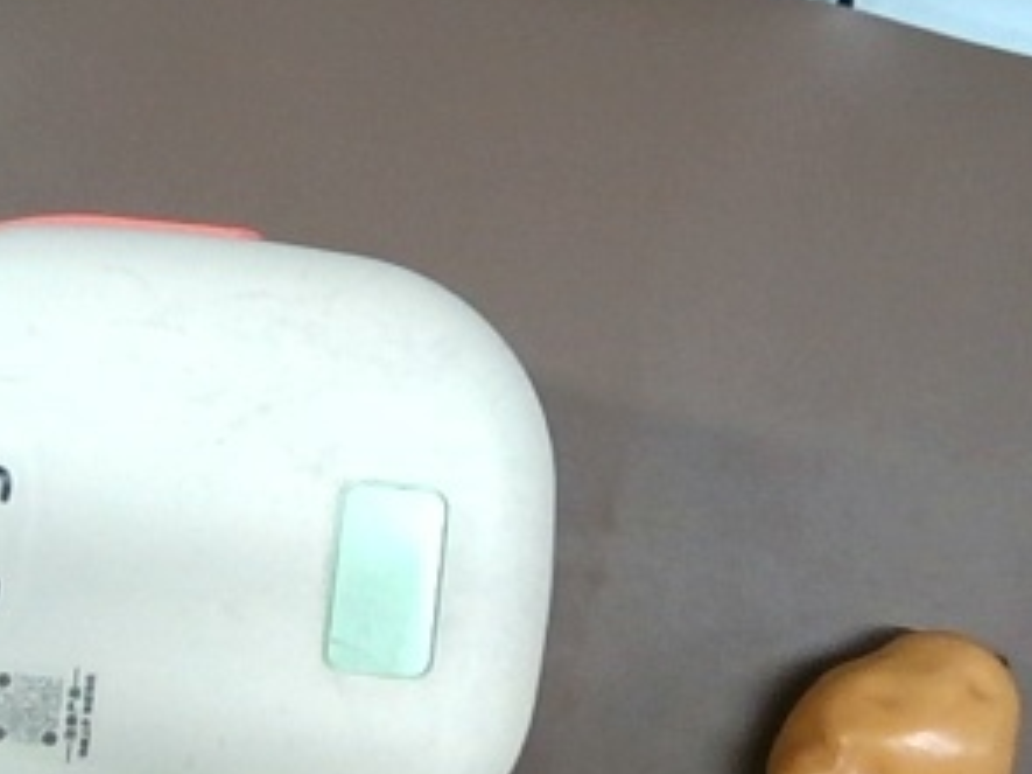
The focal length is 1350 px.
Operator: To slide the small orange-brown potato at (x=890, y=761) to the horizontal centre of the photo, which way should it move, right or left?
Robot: Left
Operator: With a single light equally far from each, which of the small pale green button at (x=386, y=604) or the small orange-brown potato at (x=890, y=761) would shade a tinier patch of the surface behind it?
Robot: The small pale green button
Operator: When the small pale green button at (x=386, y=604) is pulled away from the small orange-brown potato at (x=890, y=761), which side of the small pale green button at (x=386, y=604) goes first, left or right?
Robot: Left
